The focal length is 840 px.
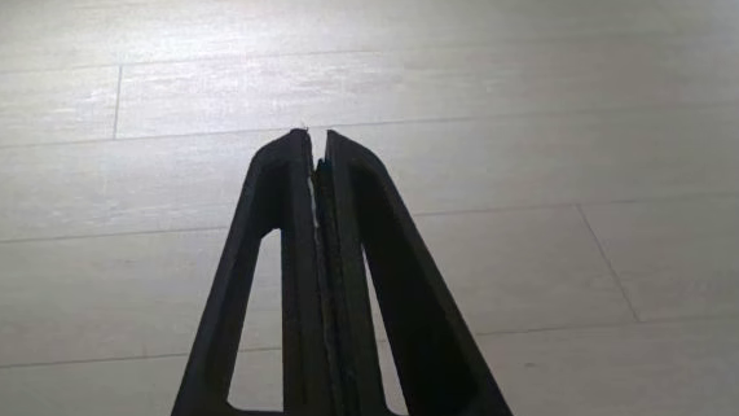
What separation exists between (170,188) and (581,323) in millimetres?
542

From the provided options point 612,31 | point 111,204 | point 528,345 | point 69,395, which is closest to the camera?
point 69,395

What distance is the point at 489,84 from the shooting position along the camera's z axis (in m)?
1.337

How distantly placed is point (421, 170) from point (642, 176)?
29.5 centimetres

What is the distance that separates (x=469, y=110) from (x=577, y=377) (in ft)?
1.580

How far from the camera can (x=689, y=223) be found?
3.723 feet

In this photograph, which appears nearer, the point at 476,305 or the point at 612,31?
the point at 476,305

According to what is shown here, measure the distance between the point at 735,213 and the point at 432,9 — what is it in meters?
0.604

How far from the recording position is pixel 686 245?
1.102 metres

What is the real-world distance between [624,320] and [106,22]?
95.6 cm

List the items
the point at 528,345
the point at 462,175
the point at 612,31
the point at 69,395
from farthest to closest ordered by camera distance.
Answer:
the point at 612,31 > the point at 462,175 > the point at 528,345 > the point at 69,395

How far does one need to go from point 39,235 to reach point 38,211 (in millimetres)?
45

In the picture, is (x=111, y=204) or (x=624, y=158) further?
(x=624, y=158)

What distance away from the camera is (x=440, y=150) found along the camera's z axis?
3.973 ft

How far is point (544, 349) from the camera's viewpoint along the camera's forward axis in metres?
0.968

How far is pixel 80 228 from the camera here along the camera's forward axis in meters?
1.048

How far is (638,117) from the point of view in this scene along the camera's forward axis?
4.246 ft

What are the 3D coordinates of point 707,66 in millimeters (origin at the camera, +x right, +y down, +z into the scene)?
(520, -223, 1403)

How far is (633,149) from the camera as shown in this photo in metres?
1.241

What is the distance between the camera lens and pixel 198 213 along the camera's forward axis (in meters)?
1.087

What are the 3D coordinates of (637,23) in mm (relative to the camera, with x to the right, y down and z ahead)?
(443, -312, 1494)

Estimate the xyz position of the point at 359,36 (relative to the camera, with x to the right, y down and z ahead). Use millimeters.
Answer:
(-21, -288, 1418)
